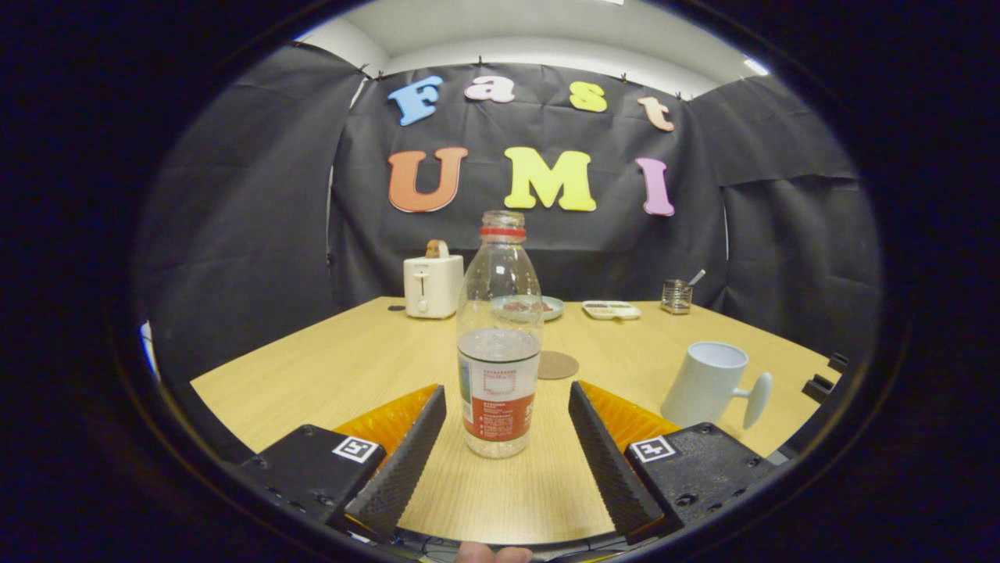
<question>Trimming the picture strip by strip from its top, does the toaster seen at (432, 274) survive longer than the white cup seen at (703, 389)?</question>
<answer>no</answer>
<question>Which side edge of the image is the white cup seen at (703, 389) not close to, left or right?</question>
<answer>left</answer>
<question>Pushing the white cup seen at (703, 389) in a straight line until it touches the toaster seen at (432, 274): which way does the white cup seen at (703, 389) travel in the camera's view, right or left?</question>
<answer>left</answer>
